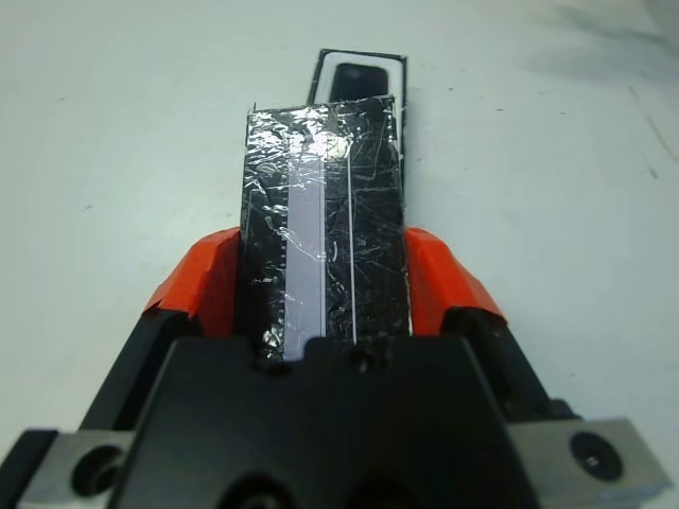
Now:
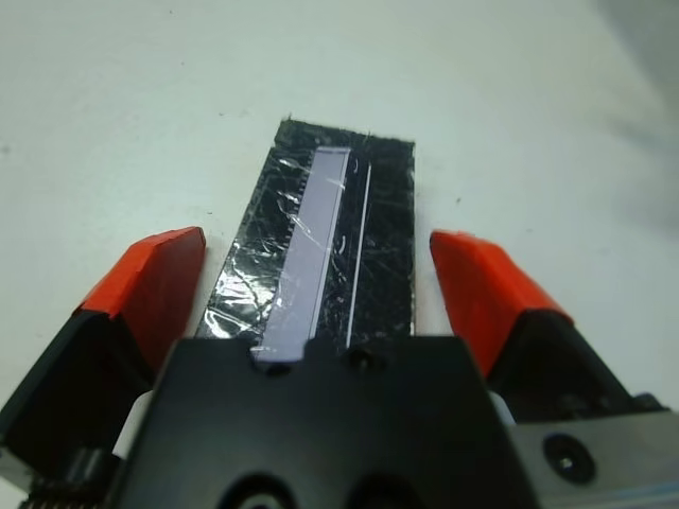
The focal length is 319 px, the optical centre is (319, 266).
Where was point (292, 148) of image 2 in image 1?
moved
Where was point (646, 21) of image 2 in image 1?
out of view
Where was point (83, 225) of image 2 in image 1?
[189, 124]
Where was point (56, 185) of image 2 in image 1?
[165, 101]
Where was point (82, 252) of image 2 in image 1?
[193, 140]
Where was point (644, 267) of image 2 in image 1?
[617, 119]
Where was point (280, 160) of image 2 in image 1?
moved
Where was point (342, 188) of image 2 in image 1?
moved
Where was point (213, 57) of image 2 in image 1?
out of view
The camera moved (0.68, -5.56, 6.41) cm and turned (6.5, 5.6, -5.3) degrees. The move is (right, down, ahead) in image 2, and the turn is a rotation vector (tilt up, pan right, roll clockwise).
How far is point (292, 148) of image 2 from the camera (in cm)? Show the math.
Same point in image 1: it moved, so can't triangulate
Estimated depth ≈ 13.6 cm
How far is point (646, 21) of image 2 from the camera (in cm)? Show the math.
Same point in image 1: out of view, so can't triangulate
Estimated depth ≈ 30.8 cm
